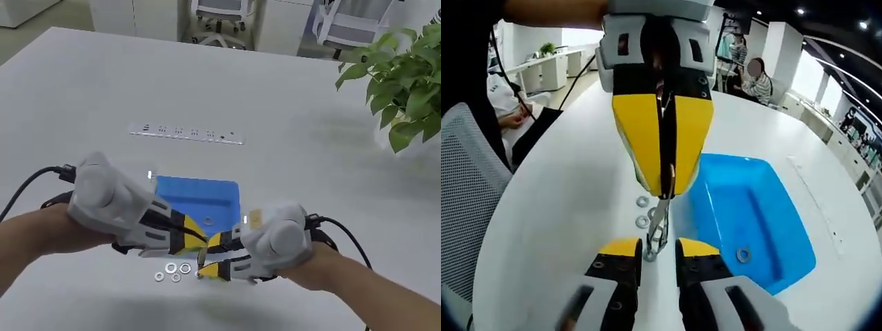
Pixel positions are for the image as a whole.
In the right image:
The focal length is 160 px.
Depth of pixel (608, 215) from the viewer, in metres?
0.172
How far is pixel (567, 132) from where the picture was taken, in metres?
0.277
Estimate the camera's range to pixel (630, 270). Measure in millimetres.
66
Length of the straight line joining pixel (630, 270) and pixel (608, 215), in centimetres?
11.5
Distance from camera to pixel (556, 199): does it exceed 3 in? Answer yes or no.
Yes
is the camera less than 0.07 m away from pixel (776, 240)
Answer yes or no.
No
